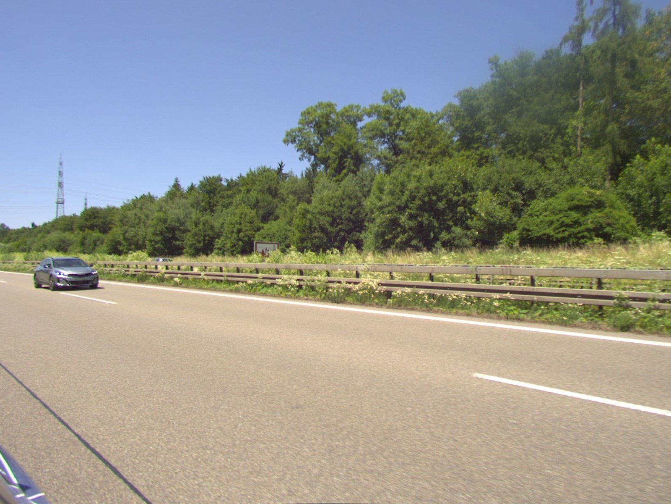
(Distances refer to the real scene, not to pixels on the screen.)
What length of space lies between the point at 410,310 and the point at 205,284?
10.7 meters

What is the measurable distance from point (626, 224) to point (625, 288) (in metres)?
28.5

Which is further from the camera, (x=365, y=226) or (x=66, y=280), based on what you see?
(x=365, y=226)

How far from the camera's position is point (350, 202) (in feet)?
185

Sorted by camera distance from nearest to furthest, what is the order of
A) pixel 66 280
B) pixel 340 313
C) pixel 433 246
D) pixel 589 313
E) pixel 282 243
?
pixel 589 313, pixel 340 313, pixel 66 280, pixel 433 246, pixel 282 243

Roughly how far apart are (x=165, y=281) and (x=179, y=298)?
685 centimetres

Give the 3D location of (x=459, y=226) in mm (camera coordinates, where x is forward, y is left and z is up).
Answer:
(43761, -12899, 2635)

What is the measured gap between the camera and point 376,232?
47847 mm

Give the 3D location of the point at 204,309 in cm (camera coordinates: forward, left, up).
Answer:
(1173, 367, -157)

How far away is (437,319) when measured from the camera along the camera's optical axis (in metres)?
9.45

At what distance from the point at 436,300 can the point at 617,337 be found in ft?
14.5

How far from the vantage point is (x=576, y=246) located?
34531 millimetres

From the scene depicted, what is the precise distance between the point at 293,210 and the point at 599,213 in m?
43.5

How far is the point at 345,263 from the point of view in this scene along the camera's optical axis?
14.7 meters

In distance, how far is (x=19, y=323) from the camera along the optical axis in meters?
9.57

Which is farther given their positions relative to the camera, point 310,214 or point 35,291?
point 310,214

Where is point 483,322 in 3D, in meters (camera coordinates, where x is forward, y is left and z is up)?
(8.95, -3.16, -1.47)

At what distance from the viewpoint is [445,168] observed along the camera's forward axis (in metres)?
45.3

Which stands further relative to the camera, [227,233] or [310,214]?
[227,233]

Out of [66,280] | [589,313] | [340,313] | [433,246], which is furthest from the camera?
[433,246]

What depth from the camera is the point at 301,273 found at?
49.9 feet

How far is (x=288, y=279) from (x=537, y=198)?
33.6 m

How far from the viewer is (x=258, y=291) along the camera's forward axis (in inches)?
616
